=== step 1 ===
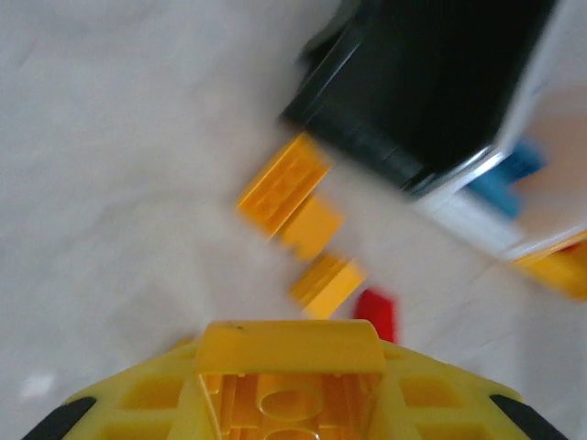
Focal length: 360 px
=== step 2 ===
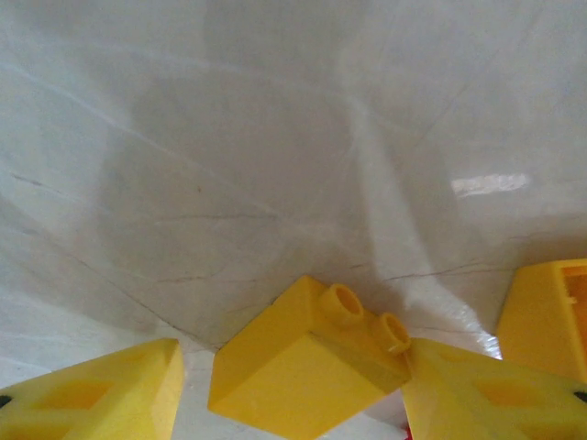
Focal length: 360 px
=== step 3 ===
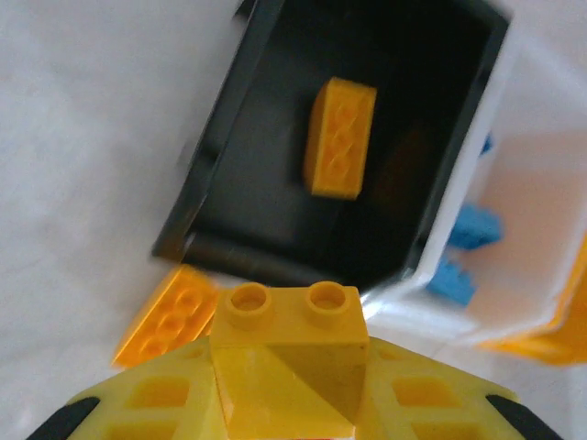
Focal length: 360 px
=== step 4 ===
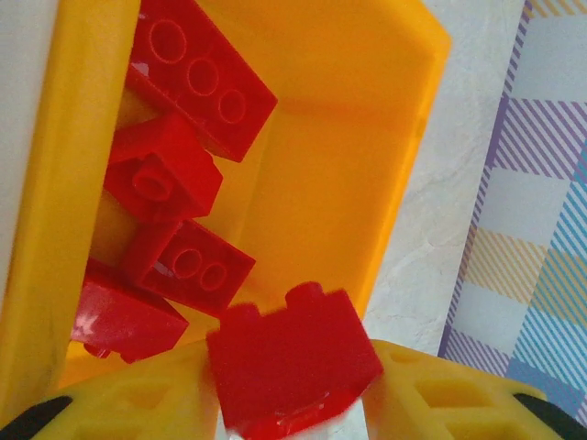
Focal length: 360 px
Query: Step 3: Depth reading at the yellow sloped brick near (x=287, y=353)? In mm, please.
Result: Looks like 73 millimeters.
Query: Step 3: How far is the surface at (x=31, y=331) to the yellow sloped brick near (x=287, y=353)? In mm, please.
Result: That's roughly 188 millimeters.
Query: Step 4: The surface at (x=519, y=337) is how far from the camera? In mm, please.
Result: 502 millimeters, roughly.
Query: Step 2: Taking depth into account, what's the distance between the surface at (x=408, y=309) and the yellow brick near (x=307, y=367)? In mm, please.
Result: Somewhere around 31 millimeters.
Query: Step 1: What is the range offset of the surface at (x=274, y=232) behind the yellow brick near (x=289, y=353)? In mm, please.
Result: Around 174 millimeters, I think.
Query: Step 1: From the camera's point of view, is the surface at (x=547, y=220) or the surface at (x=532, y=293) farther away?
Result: The surface at (x=532, y=293) is the farther one.
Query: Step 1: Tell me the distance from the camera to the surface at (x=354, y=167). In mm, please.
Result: It's 282 millimeters away.
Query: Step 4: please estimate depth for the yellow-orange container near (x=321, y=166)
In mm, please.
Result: Its depth is about 157 millimeters.
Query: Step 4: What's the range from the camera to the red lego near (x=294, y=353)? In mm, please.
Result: Roughly 73 millimeters.
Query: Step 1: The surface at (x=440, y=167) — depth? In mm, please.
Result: I'd estimate 251 millimeters.
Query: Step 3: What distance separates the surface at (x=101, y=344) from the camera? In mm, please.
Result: 208 millimeters from the camera.
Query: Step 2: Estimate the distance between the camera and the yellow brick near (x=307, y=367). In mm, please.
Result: Looks like 78 millimeters.
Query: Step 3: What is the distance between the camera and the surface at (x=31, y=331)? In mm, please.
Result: Approximately 194 millimeters.
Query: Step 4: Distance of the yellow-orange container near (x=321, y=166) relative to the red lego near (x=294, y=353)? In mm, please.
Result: It comes to 99 millimeters.
